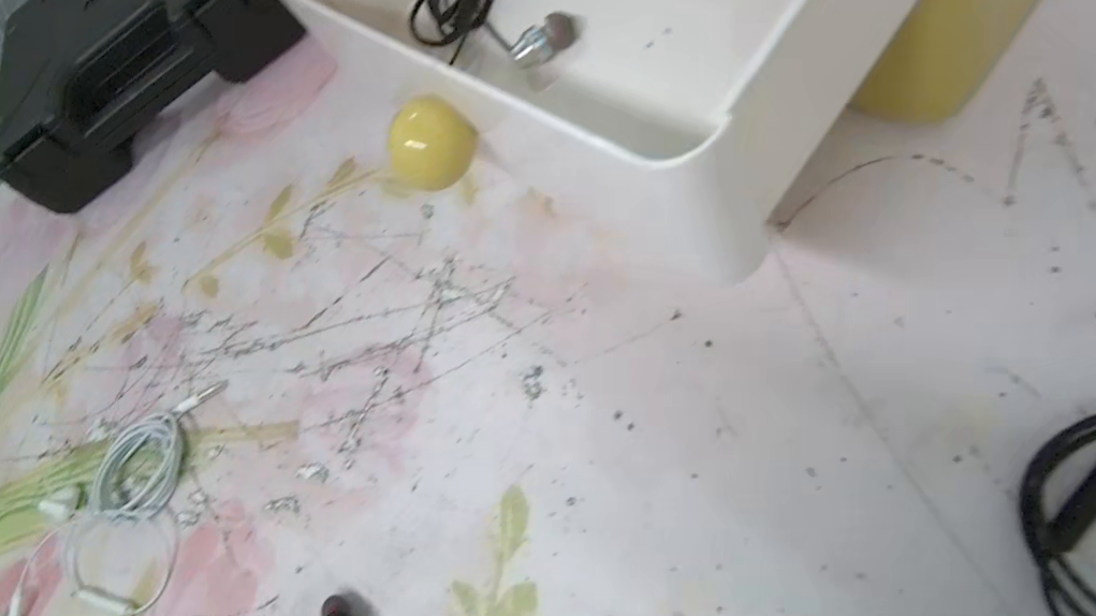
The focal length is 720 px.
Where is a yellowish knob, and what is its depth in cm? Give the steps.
Location: (432, 138)
Opposite edges: (391, 125), (469, 164)
Size in the image = √((469 - 391)² + (164 - 125)²) = 87 px
Actual size ≈ 2.7 cm
Depth = focal length × actual size / size in the image = 720 × 2.7 / 87 = 22.3 cm
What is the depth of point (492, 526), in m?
0.277
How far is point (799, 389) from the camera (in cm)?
25.0
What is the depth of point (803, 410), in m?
0.246
